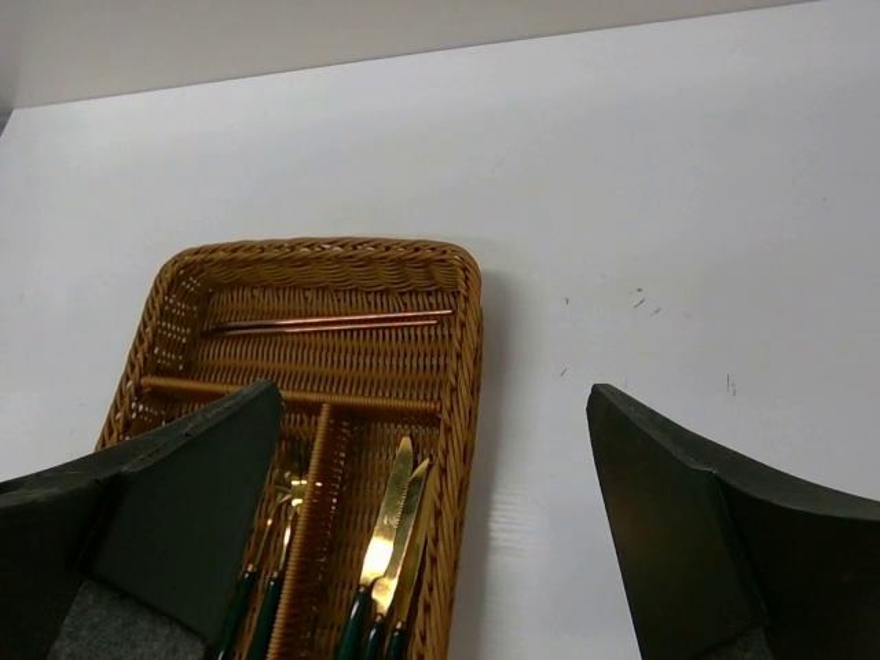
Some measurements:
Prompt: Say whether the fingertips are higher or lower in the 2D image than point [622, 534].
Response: The fingertips are higher in the 2D image.

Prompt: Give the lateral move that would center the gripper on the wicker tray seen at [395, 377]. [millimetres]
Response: I'd say 41 mm to the left.

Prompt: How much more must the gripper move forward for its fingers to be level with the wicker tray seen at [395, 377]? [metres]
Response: The wicker tray seen at [395, 377]: 0.168 m.

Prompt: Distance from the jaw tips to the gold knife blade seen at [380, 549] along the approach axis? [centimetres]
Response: About 4.4 cm along the axis.

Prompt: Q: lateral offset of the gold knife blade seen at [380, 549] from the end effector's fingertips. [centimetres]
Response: That's 4.6 cm to the left.

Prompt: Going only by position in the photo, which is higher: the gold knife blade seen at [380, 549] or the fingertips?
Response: In the photo, the fingertips appear higher than the gold knife blade seen at [380, 549].

